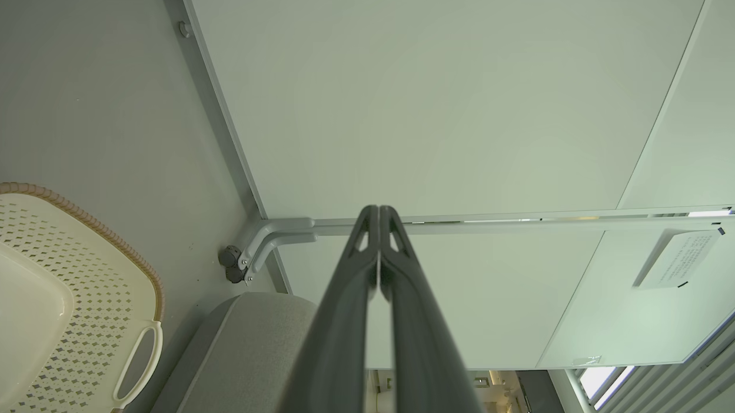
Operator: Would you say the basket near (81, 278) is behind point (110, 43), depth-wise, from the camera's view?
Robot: No.
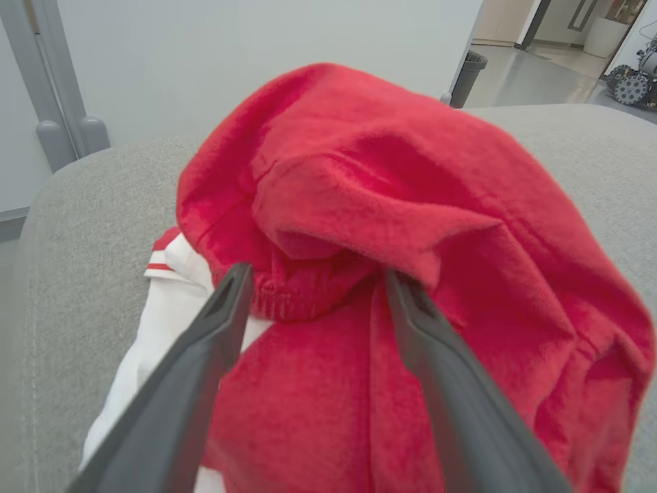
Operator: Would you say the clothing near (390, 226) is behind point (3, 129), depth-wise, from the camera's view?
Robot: No.
